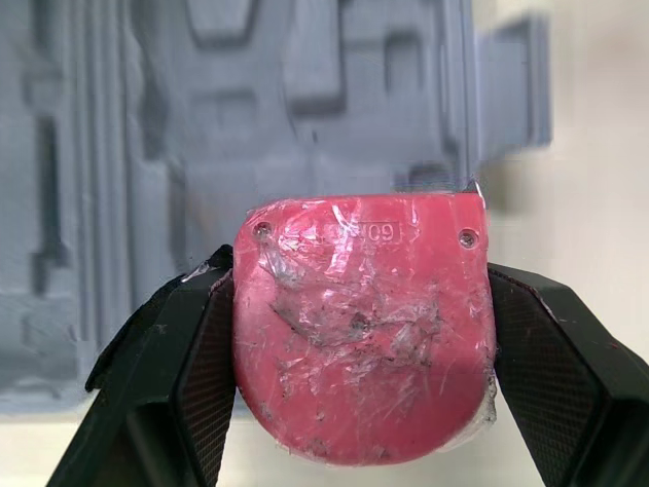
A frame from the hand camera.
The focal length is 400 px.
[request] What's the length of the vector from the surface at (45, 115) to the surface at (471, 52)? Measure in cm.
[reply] Around 15cm
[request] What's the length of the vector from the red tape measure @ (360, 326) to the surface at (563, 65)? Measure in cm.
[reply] Around 13cm
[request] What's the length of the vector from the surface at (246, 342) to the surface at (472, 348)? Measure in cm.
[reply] Around 5cm
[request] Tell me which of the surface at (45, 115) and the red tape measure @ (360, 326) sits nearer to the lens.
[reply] The red tape measure @ (360, 326)
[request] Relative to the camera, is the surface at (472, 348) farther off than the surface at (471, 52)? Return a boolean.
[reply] False
